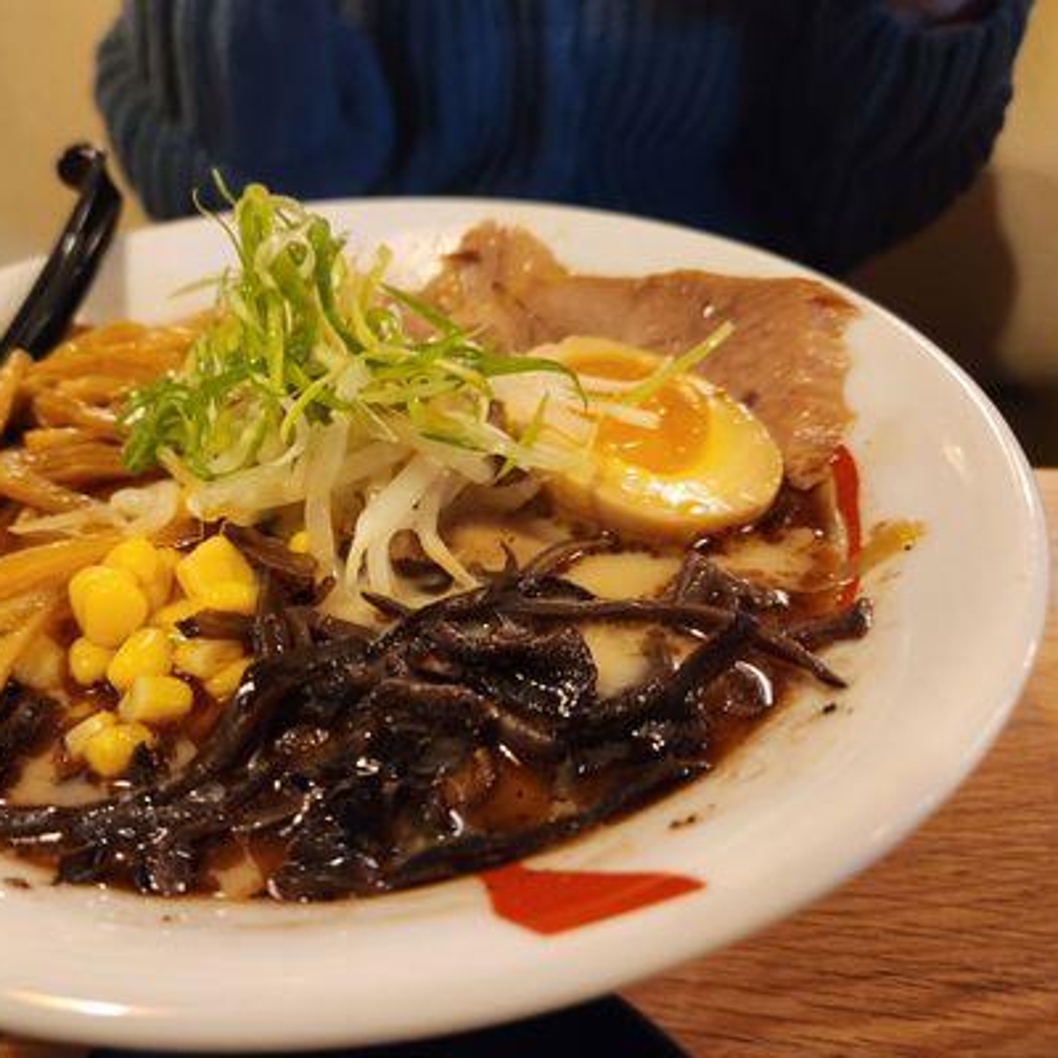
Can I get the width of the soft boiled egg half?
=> about 35 millimeters
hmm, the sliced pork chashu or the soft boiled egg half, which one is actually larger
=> the sliced pork chashu
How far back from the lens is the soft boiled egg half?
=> about 387 millimeters
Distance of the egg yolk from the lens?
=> about 395 millimeters
